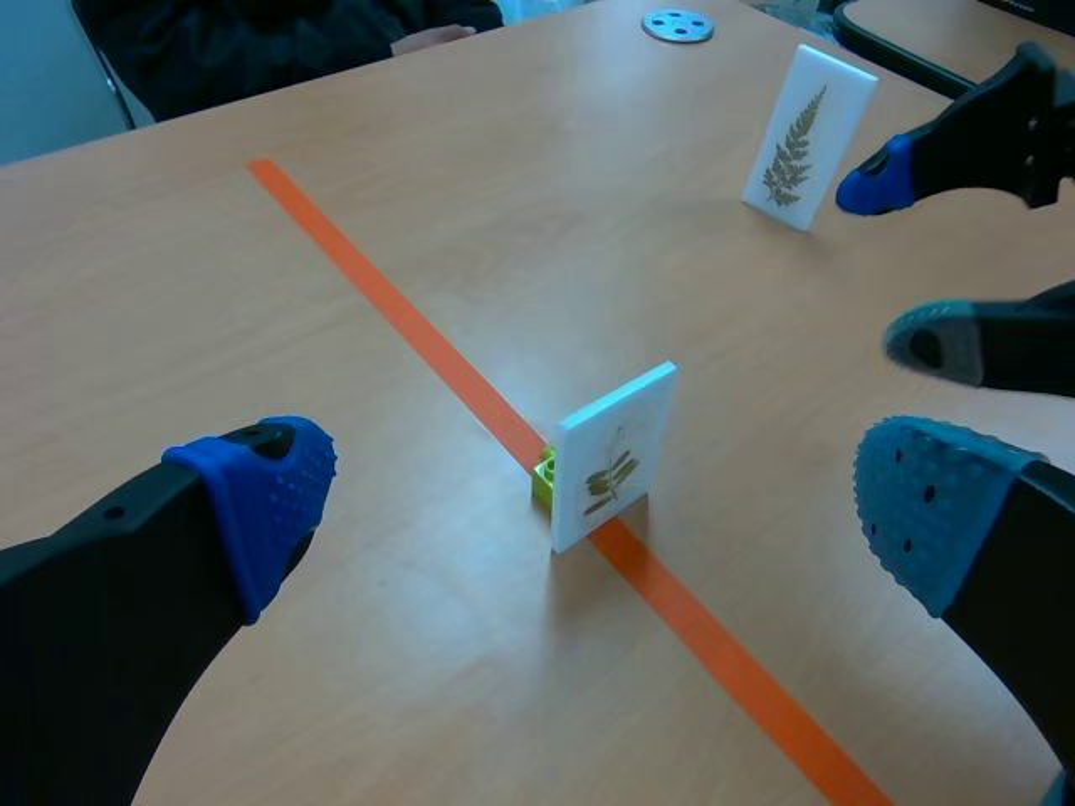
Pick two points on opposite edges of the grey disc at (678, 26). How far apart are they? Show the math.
Physical size ≈ 7.6 cm
Endpoints: (642, 26), (713, 26)
Size in pixels = 713 - 642 = 71 px
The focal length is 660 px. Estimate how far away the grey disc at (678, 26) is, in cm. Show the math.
Depth = focal length · physical size / size in pixels = 660 · 7.6 / 71 = 70.6 cm
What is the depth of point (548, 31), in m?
0.664
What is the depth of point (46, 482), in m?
0.325
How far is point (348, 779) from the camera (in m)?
0.256
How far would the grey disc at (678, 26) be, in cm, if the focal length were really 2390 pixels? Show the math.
Depth = focal length · physical size / size in pixels = 2390 · 7.6 / 71 = 255.8 cm
